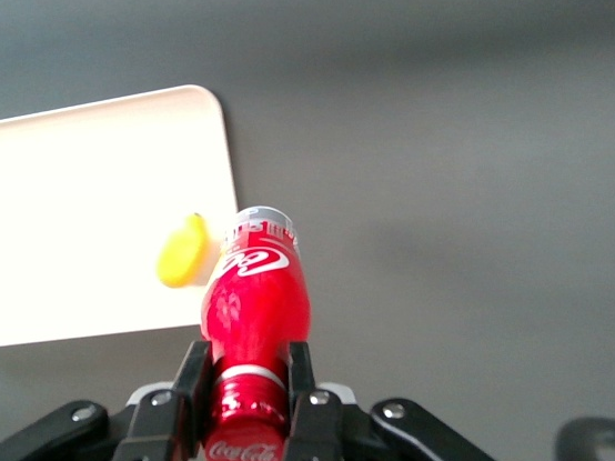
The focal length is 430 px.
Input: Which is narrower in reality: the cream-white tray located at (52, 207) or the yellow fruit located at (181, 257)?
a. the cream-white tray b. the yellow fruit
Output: b. the yellow fruit
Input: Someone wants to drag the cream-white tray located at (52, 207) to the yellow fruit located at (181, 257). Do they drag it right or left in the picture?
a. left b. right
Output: b. right
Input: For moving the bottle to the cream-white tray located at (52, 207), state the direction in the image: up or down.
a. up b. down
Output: a. up
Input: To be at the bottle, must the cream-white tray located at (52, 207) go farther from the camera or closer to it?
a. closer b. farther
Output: a. closer
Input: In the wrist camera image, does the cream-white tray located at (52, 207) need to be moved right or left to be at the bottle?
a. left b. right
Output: b. right
